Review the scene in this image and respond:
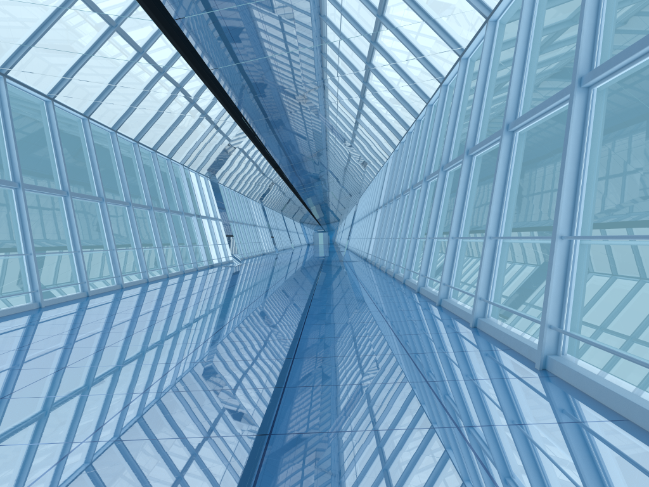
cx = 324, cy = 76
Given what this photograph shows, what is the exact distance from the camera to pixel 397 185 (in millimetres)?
18184

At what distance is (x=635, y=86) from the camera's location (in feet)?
122

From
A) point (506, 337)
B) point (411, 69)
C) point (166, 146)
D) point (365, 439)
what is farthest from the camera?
point (166, 146)

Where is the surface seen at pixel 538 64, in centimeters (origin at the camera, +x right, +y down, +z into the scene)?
(1347, -71, 3378)

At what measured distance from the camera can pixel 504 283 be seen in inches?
866

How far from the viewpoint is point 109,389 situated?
3.93 m

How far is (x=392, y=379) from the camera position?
390 cm

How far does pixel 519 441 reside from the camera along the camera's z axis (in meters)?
2.67

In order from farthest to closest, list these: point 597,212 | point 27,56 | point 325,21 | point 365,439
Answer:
point 597,212 > point 27,56 > point 325,21 > point 365,439

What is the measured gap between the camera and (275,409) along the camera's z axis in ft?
10.9

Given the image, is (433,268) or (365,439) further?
(433,268)

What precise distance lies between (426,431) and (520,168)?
82.5 ft

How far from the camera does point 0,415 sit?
11.2 feet

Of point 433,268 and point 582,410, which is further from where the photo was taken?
point 433,268

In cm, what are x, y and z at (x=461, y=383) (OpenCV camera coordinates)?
(95, 213, 372)

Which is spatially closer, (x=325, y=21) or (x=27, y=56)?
(x=325, y=21)

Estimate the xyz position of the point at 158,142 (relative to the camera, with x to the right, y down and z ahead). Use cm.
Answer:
(-548, 219, 1773)

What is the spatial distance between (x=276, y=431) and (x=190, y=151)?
16635mm

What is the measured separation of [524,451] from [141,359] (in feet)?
12.1

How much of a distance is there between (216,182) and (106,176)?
10696 mm

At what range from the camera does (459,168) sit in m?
22.3

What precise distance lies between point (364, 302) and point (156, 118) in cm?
712

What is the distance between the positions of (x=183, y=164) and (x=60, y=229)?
12.6 metres
